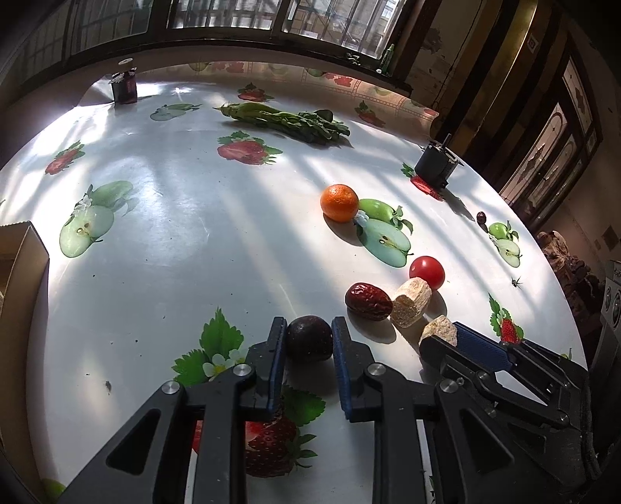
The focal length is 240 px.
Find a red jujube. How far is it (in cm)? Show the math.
Location: (368, 301)
Opposite edges: (361, 317), (376, 286)
Apparent span = √((376 − 361)² + (317 − 286)²) = 34 px
Physical span ≈ 2.2 cm
Distance from the camera = focal length × physical span ÷ apparent span = 240 × 2.2 ÷ 34 = 15.5 cm
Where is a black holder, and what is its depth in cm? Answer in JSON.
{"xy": [436, 165], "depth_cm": 31.6}
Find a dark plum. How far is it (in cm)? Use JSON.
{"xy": [309, 338], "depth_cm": 11.2}
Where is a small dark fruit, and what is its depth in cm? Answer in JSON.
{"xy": [481, 217], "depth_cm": 31.0}
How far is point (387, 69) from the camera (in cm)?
92.7
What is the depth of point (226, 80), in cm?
38.9
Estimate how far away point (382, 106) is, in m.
0.480
